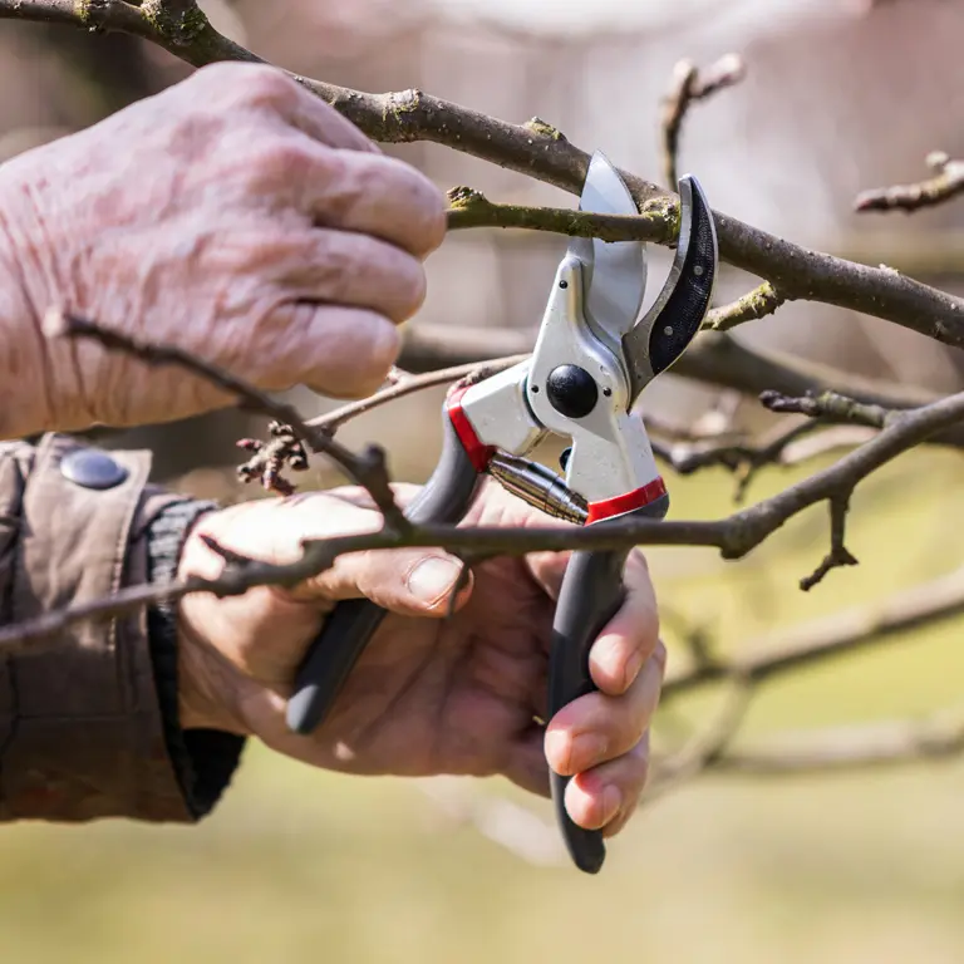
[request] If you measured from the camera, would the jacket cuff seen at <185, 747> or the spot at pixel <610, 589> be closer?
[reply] The spot at pixel <610, 589>.
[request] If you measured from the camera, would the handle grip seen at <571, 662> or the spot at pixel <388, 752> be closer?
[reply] The handle grip seen at <571, 662>.
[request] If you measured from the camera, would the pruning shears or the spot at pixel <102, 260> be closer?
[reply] The spot at pixel <102, 260>.
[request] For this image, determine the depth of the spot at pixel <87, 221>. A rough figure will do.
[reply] Around 16 inches.
